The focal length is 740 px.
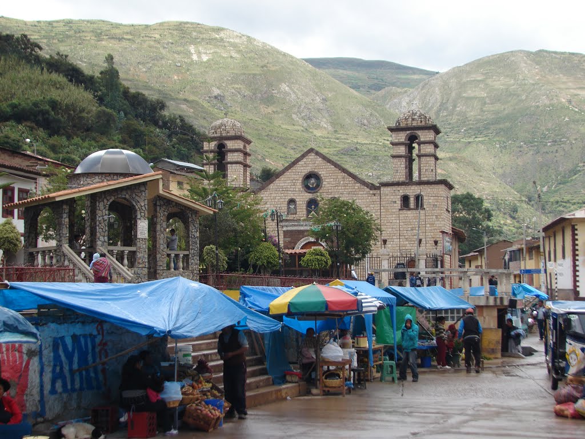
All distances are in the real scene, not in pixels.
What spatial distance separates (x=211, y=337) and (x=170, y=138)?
216 feet

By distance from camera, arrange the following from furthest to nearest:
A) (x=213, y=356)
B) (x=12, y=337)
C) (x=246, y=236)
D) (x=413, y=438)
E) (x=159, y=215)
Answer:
(x=246, y=236) > (x=159, y=215) > (x=213, y=356) > (x=413, y=438) > (x=12, y=337)

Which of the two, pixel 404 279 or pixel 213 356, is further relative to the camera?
pixel 404 279

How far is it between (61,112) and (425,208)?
32516 millimetres

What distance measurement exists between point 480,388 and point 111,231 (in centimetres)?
1451

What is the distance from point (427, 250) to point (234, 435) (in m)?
37.8

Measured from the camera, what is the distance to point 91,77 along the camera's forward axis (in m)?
77.2

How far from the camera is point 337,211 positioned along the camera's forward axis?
41.9 m

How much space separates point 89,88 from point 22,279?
64.9 m

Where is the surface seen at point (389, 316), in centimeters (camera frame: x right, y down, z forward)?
(251, 250, 1909)

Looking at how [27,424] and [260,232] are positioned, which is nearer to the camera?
[27,424]

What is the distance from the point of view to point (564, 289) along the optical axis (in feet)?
154

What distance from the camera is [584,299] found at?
146ft

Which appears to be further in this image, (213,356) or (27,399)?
(213,356)

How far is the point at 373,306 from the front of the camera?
49.3 ft

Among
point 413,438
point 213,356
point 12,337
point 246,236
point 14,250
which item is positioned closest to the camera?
point 12,337

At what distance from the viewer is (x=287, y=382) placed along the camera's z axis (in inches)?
570

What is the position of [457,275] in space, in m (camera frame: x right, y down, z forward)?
(7.86, 2.67, 35.19)

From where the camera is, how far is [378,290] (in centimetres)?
1897

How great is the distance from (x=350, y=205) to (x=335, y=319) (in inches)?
1054

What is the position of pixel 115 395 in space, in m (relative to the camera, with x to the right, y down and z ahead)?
(-2.58, 2.57, 10.79)

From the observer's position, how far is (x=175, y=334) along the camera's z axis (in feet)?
31.8

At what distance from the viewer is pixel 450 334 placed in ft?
67.9
